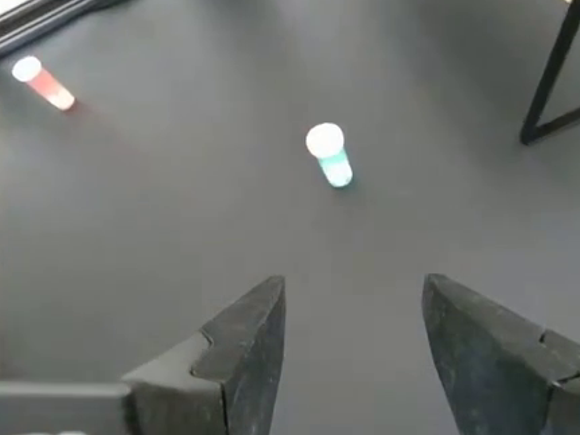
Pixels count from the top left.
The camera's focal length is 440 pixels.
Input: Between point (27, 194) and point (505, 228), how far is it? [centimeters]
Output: 47.6
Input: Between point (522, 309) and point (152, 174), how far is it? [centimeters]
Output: 35.1
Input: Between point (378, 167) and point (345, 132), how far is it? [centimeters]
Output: 5.0
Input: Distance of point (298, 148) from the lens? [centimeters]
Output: 40.4
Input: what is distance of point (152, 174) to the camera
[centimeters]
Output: 44.2
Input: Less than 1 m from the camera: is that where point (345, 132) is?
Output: yes
